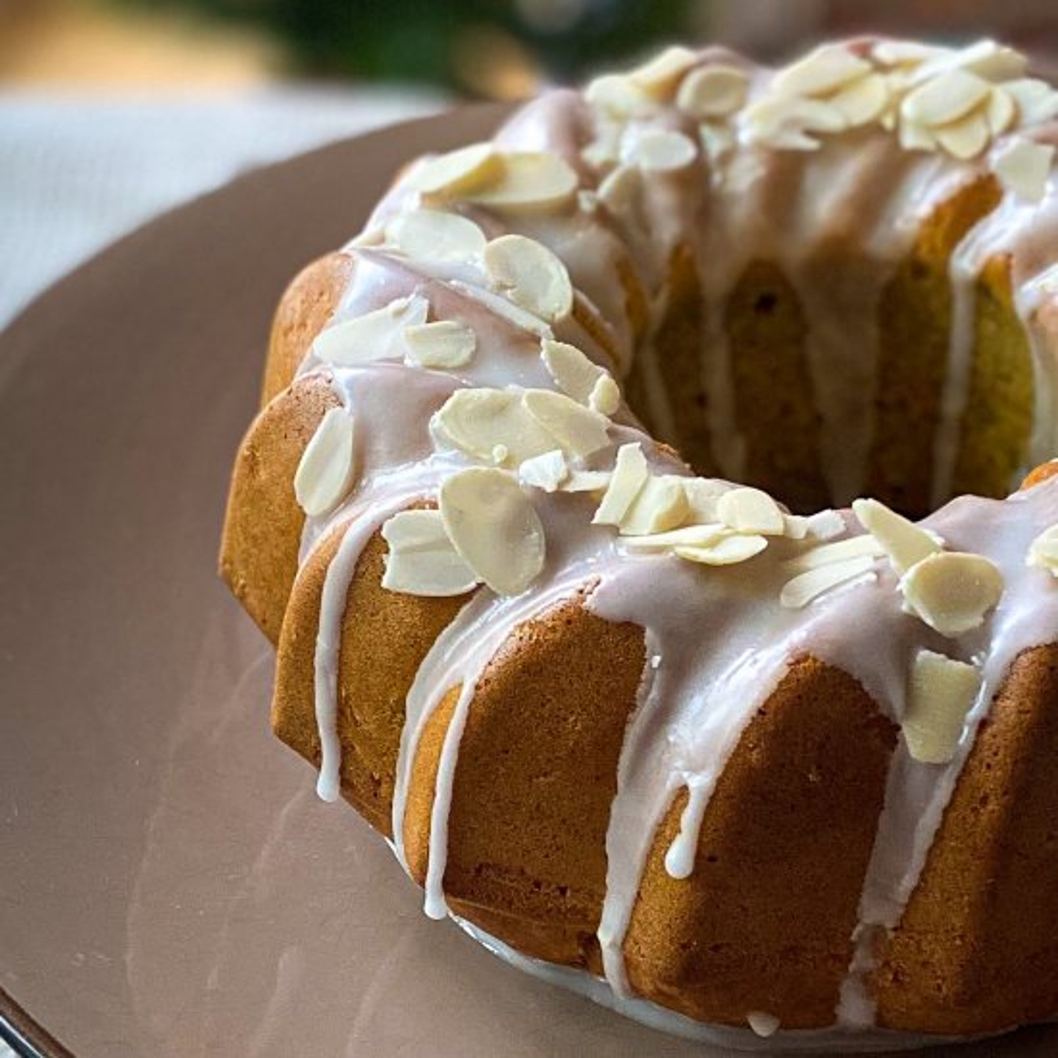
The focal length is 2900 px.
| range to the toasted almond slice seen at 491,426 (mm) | 437 |
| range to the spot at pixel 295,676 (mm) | 439 |
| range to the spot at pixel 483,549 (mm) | 418 |
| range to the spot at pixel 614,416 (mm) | 448 |
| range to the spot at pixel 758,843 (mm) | 402 |
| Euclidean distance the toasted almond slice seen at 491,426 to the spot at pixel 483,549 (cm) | 2.7 |
